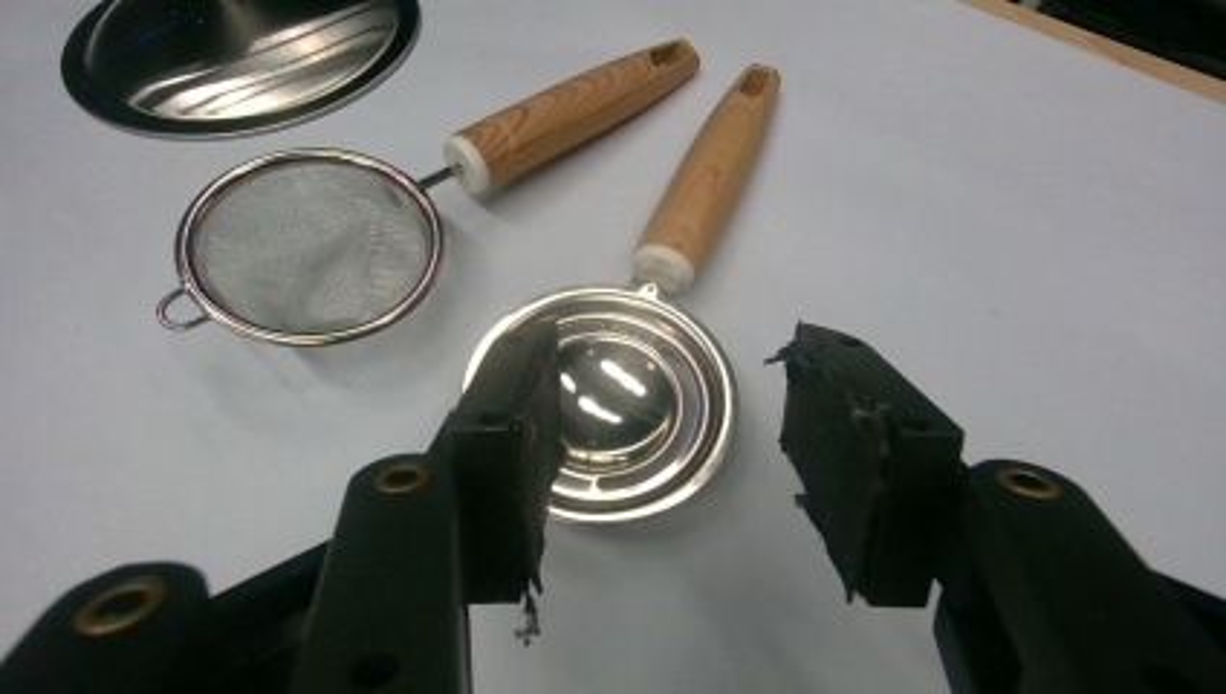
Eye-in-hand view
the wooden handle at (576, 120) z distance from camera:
22.2 cm.
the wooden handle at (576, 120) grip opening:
2.0 cm.
